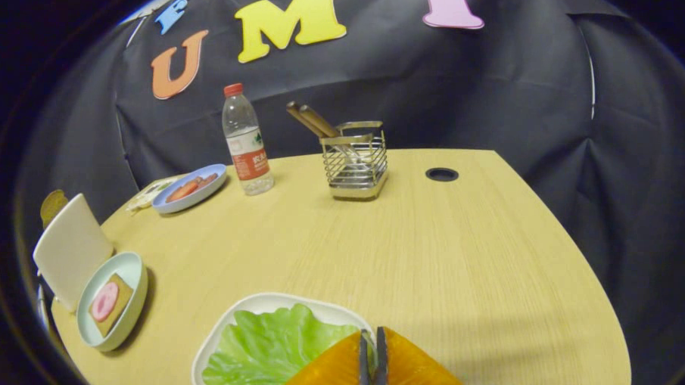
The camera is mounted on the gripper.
* **pixel (262,362) depth estimate (cm):** 12.6
* **the blue plate near (200,193) depth estimate (cm):** 46.2
* **the leafy greens near (265,351) depth estimate (cm):** 13.6
* **pixel (456,69) depth estimate (cm):** 53.3
* **pixel (323,222) depth estimate (cm):** 32.1
